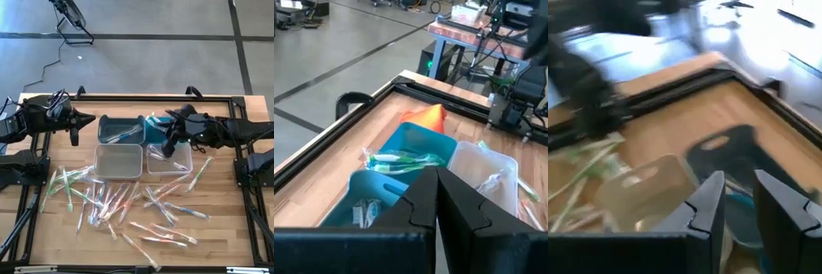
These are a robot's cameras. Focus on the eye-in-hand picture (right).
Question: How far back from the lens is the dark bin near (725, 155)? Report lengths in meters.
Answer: 0.468 m

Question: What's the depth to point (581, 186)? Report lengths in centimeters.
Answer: 50.2 cm

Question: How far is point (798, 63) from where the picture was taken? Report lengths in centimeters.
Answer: 216.7 cm

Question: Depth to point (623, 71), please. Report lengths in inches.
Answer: 99.6 in

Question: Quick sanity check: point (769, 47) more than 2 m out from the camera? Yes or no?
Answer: yes

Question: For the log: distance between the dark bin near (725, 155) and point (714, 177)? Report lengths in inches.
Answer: 14.9 in

